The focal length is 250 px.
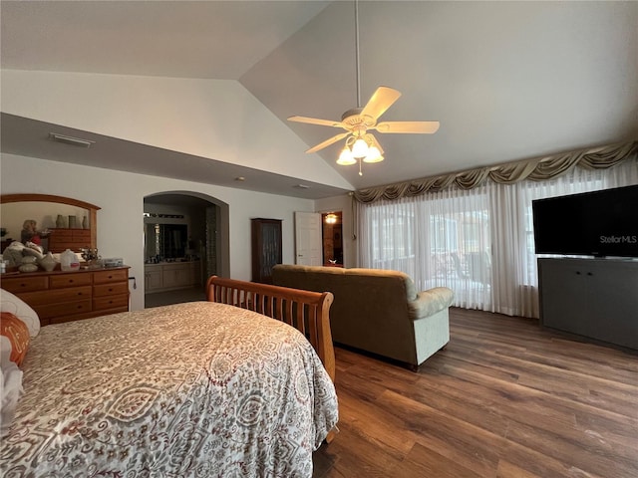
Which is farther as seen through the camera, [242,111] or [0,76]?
[242,111]

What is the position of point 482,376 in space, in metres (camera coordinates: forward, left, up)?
(2.21, -1.44, -1.21)

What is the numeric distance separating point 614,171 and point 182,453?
201 inches

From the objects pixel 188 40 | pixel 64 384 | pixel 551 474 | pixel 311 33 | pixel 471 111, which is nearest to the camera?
pixel 64 384

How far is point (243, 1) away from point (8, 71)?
1.98 meters

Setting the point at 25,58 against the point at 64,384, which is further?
the point at 25,58

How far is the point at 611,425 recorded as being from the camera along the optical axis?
1.61m

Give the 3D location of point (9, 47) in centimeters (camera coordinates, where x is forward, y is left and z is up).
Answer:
(180, 220, 136)

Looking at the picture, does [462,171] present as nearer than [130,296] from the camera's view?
No

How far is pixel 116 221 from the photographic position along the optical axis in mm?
3604

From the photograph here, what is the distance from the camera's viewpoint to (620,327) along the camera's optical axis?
2637mm

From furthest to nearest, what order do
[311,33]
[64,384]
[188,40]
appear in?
[311,33], [188,40], [64,384]

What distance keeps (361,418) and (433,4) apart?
3419 millimetres

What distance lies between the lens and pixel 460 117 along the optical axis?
10.8 ft

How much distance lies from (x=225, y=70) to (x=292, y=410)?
3.59m

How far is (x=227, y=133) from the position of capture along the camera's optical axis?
3438mm

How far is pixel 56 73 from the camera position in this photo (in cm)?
224

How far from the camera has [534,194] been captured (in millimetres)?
3738

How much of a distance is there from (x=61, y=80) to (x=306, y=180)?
10.4ft

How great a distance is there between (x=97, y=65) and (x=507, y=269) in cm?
557

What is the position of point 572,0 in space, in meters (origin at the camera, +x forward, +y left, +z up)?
(2.02, -2.03, 1.91)

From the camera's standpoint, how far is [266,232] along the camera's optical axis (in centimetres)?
529

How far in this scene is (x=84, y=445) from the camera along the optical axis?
72 centimetres
